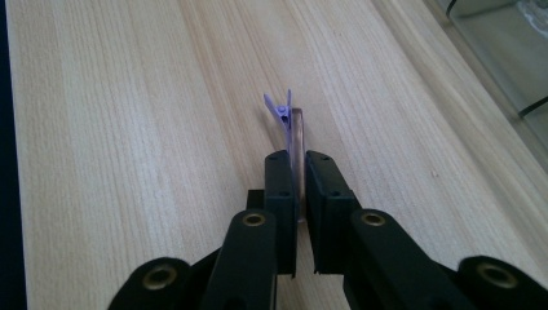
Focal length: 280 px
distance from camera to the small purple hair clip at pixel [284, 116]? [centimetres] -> I'd say 12 cm.
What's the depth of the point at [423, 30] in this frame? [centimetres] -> Maybe 14 cm.
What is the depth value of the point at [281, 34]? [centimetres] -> The camera is 14 cm from the point at [281, 34].
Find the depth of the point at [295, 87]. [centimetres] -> The depth is 13 cm.
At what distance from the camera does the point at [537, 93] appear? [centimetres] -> 13 cm, roughly.
